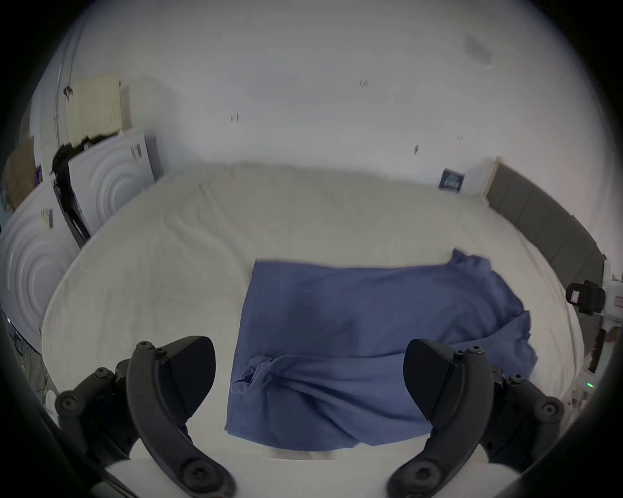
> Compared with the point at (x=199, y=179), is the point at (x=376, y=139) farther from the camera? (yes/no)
Yes
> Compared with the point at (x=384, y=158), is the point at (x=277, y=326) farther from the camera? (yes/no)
No
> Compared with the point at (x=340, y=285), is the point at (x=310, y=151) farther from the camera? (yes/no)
Yes
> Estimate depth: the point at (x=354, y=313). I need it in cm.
28.3 centimeters, roughly.
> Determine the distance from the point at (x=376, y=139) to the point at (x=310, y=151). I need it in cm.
It comes to 35.0 centimeters.
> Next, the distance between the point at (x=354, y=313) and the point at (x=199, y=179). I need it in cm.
About 79.4 centimeters, straight-line.
